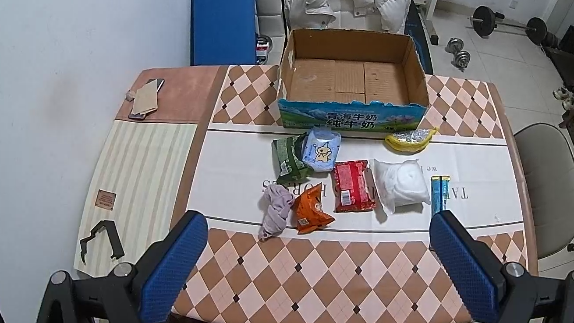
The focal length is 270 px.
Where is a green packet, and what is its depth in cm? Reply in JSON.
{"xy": [288, 158], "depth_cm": 54.4}
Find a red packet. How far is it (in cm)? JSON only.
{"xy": [354, 193], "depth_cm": 52.4}
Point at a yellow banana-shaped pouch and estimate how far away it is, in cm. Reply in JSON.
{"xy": [411, 139], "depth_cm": 59.0}
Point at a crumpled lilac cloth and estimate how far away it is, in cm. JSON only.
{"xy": [276, 209], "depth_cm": 49.7}
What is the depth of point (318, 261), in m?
0.477
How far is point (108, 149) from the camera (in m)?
0.595
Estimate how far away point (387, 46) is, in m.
0.697
